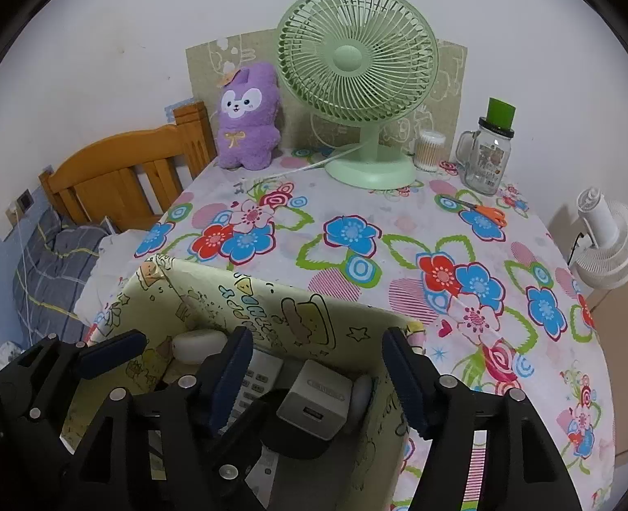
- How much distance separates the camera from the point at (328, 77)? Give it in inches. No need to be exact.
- 10 in.
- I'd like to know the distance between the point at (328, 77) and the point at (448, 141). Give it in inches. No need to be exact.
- 14 in.
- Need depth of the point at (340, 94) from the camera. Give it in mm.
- 274 mm.
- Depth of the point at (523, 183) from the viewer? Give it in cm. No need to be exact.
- 48 cm.
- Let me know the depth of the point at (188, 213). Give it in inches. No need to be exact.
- 15 in.
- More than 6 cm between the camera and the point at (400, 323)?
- Yes.
